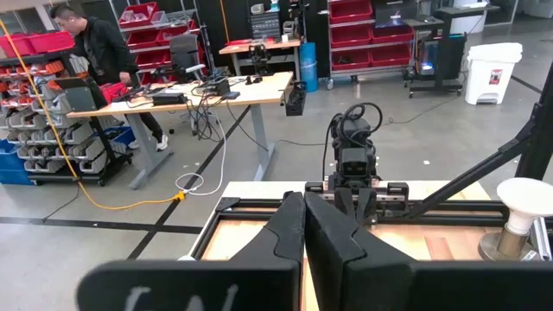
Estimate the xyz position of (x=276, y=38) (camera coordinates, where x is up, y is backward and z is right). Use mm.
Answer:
(1893, -4409, -42)

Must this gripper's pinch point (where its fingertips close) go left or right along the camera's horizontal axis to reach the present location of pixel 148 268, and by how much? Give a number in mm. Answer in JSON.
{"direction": "left", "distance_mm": 26}

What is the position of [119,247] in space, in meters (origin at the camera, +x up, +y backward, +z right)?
(-0.636, -1.972, -1.131)

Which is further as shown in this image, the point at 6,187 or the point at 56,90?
the point at 6,187

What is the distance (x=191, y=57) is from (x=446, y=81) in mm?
3310

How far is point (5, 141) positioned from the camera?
9.141 feet

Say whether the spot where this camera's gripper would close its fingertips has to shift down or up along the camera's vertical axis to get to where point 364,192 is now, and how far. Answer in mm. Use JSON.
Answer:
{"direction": "down", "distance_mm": 40}

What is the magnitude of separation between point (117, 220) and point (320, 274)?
8.427ft

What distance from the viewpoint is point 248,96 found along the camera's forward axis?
80.45 inches

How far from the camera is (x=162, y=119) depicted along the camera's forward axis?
394.5 centimetres

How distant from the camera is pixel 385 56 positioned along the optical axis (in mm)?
4243

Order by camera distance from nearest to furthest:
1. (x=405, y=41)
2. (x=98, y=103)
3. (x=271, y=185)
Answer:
(x=271, y=185) < (x=98, y=103) < (x=405, y=41)

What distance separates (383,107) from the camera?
357.1 cm

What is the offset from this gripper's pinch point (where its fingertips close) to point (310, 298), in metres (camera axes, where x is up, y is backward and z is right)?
(-0.262, -0.448, 0.054)

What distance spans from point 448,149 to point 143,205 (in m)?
2.758

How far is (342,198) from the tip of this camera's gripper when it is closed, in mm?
397

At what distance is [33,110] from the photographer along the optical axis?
7.865 feet

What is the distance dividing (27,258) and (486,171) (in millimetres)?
2736

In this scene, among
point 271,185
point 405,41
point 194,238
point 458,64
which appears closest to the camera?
point 271,185

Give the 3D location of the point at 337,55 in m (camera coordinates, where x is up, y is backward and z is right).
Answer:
(1.594, -4.340, 0.913)

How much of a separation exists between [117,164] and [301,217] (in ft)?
10.902

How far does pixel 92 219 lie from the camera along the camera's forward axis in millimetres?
2281

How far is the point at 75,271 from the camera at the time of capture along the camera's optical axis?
5.992 feet

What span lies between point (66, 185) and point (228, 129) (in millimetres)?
1809

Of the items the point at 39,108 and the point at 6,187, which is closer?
the point at 39,108

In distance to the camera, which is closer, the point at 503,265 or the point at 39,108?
the point at 503,265

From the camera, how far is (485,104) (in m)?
3.247
